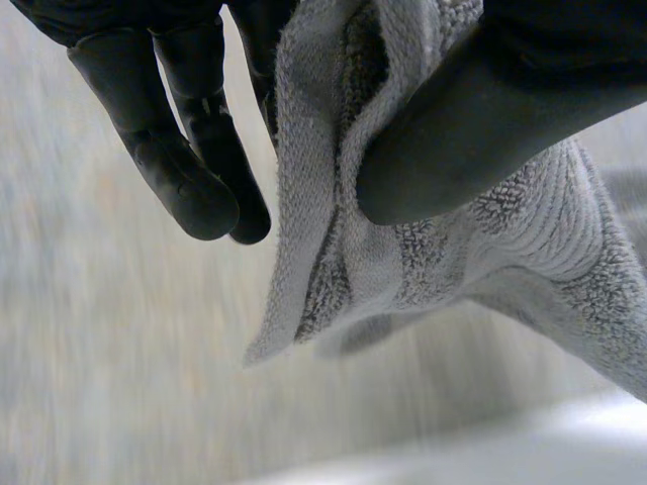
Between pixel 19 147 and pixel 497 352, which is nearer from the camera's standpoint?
pixel 19 147

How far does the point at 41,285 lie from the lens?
0.497 meters

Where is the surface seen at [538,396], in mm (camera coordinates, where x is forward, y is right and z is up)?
(621, 337, -238)

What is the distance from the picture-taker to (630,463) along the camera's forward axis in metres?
0.449

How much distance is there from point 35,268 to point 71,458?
0.785 feet

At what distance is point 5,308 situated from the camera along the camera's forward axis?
1.595 feet

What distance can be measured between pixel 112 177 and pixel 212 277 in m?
0.189

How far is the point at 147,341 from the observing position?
514 mm

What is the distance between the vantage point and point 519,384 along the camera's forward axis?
0.617 metres

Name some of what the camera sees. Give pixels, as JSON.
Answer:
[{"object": "bunched towel", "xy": [404, 254]}]

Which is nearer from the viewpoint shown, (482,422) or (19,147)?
(19,147)

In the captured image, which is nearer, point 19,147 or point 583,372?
point 19,147

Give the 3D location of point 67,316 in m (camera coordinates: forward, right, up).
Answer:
(0.499, -0.326, -0.090)

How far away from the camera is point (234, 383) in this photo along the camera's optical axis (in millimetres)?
530

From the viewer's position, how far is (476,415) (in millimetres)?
596

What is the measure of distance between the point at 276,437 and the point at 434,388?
0.239 metres

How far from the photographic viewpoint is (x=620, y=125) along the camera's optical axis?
2.334 feet

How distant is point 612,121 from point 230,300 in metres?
0.732
